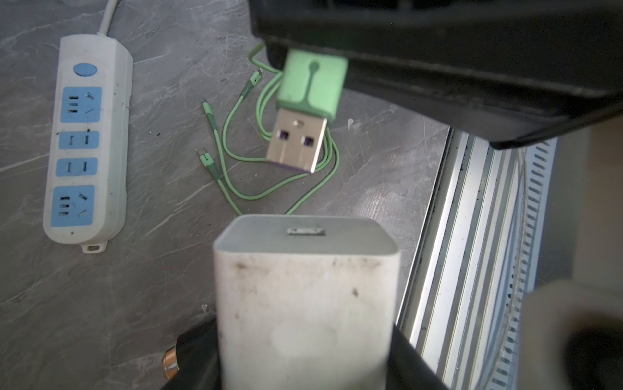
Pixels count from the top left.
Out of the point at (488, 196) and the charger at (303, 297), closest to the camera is the charger at (303, 297).
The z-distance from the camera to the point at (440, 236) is 26.0 cm.
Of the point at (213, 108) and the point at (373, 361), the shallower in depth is the point at (373, 361).
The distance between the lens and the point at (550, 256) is 26.9 cm.
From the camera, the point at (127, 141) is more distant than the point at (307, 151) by 18.3 cm.
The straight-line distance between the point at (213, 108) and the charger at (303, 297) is 24.6 cm.
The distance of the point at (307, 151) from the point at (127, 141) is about 26.7 cm.
